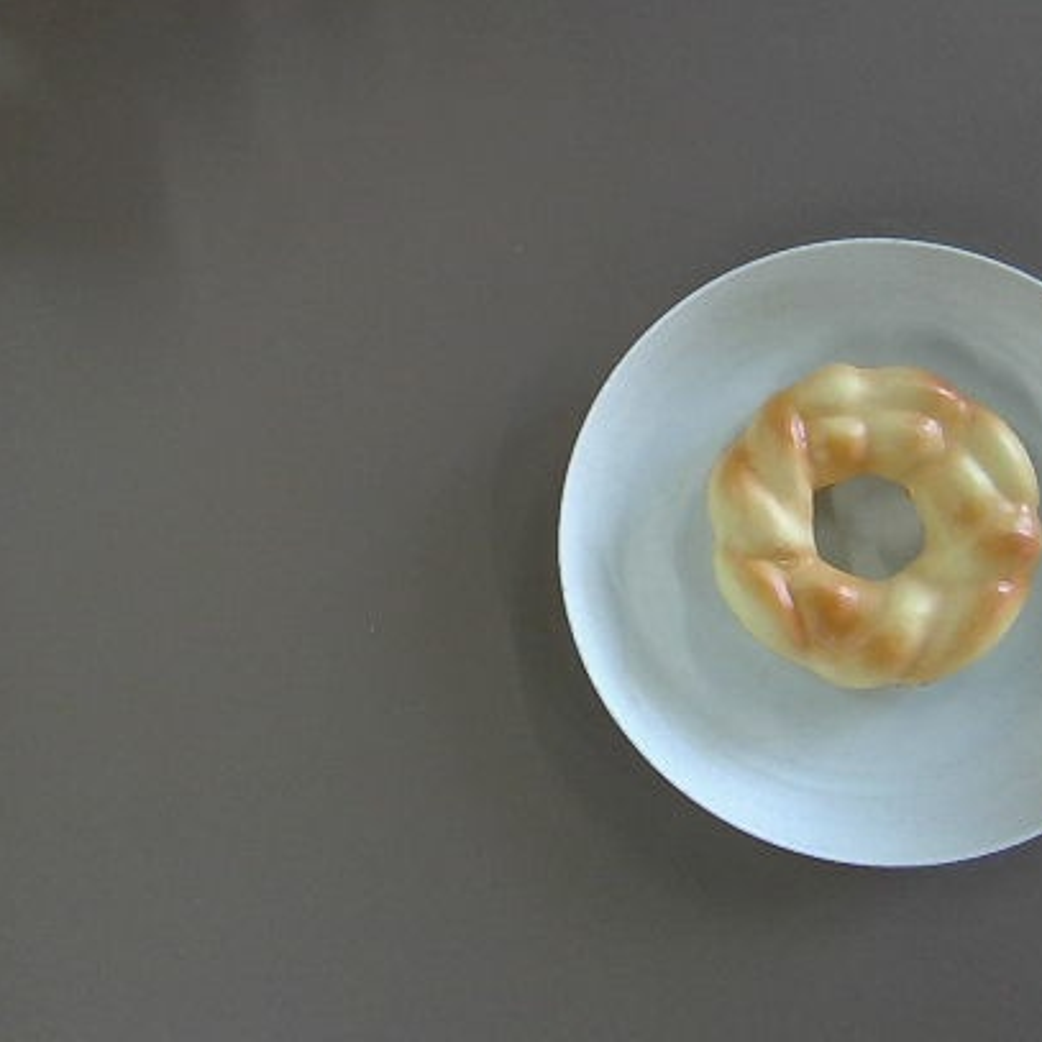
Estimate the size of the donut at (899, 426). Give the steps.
Real size ≈ 10.1 cm
Opposite edges: (738, 437), (1015, 617)
Size in pixels = √((1015 − 738)² + (617 − 437)²) = 330 px
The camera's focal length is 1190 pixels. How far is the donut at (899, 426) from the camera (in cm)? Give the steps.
Depth = focal length × real size / size in pixels = 1190 × 10.1 / 330 = 36.4 cm
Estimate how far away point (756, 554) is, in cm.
38.6
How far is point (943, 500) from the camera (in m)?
0.38
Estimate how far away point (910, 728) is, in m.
0.39
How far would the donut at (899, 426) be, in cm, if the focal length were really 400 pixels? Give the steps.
Depth = focal length × real size / size in pixels = 400 × 10.1 / 330 = 12.2 cm
